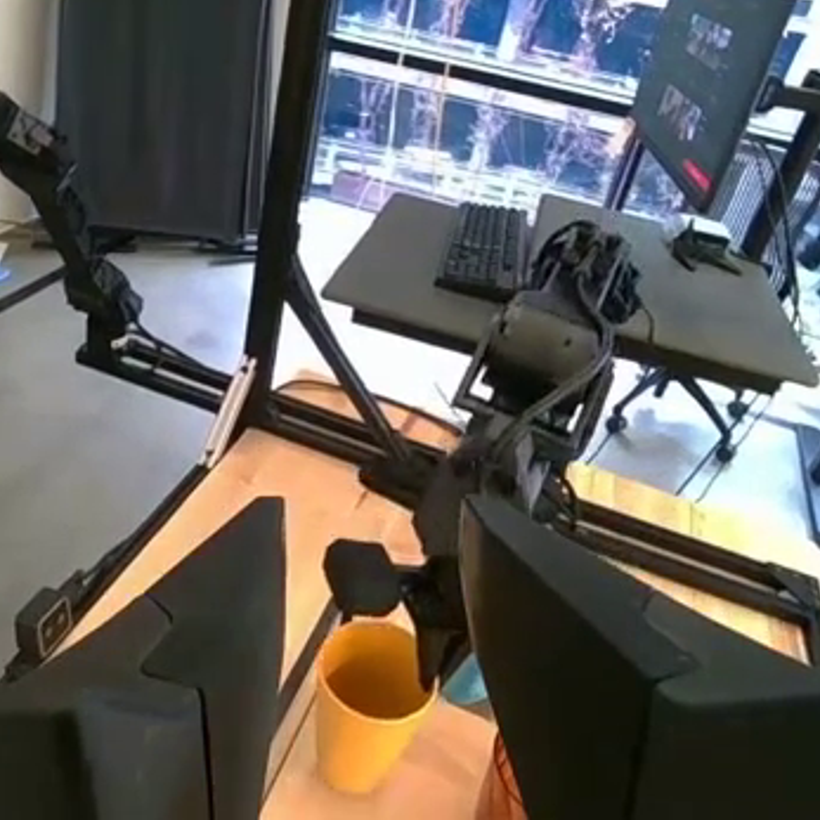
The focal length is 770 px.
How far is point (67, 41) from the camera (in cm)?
297.1
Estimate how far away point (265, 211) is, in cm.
90.4
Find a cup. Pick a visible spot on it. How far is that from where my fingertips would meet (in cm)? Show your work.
Where the fingertips would meet: at (385, 525), depth ~ 10.9 cm
Cup: at (372, 693), depth ~ 58.3 cm
Ahead = object depth - fingertip depth = 58.3 - 10.9 = 47.4 cm
Right of the fingertips ~ 3.6 cm
Down from the fingertips ~ 20.9 cm
Total distance = sqrt(ahead**2 + right**2 + down**2) = sqrt(47.4**2 + 3.6**2 + 20.9**2) = 51.9 cm
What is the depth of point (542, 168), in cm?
377.1
